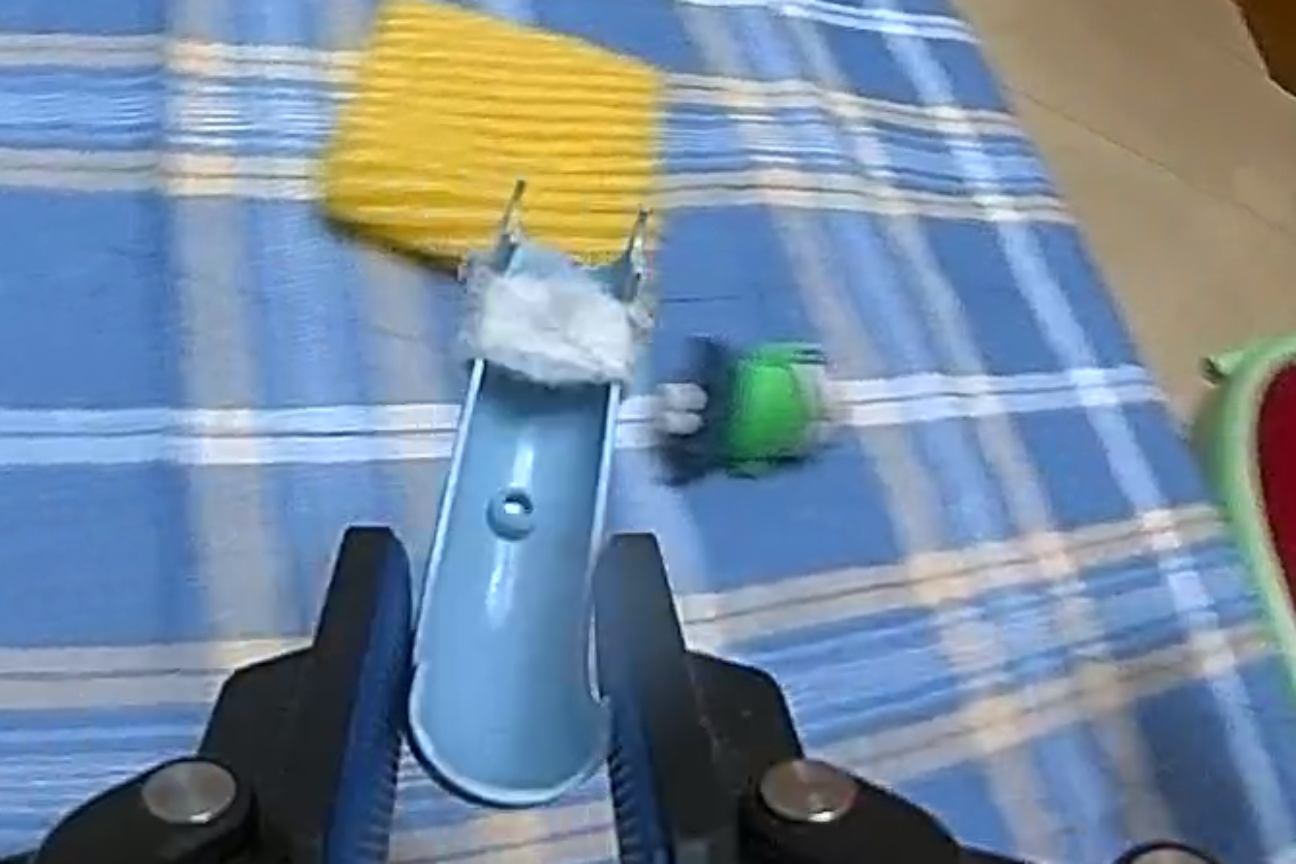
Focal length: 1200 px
The wider of the small green toy at x=748, y=409 and the yellow sponge at x=458, y=103 in real life is the yellow sponge.
Relative to the small green toy at x=748, y=409, the yellow sponge at x=458, y=103 is on the left in the image.
In this shot, the vertical image direction of the small green toy at x=748, y=409 with respect to the yellow sponge at x=458, y=103 is down.
